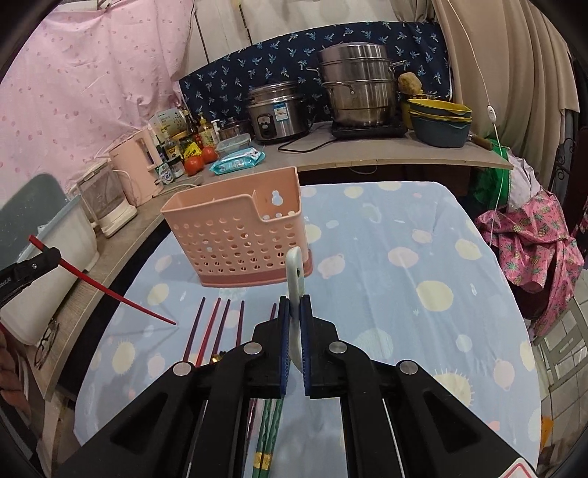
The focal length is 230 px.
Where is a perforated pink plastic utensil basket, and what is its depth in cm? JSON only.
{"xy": [242, 235], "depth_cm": 28.5}
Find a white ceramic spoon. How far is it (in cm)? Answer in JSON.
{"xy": [294, 279], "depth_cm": 12.3}
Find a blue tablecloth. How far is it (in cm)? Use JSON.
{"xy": [386, 228], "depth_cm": 38.0}
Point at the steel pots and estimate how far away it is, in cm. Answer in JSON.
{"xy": [354, 83], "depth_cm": 59.5}
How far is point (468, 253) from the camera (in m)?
0.291
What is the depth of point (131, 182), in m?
0.575
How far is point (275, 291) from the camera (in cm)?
32.3
